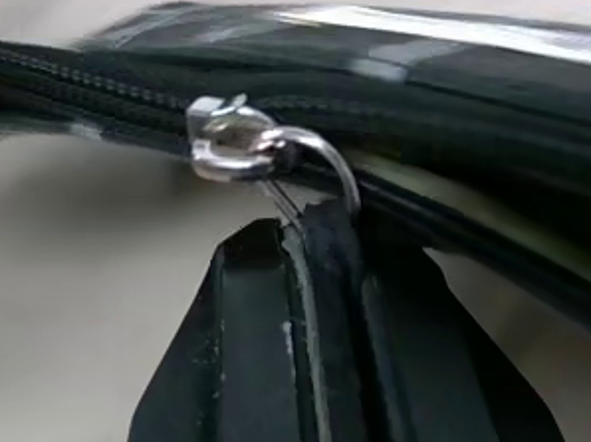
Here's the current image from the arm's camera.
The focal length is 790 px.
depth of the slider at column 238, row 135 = 3.3 in
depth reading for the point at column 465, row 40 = 3.5 in
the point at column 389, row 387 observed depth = 2.6 in
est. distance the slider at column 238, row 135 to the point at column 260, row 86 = 0.3 in
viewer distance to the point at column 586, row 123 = 2.9 in
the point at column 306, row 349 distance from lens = 2.7 in
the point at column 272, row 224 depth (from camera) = 3.1 in
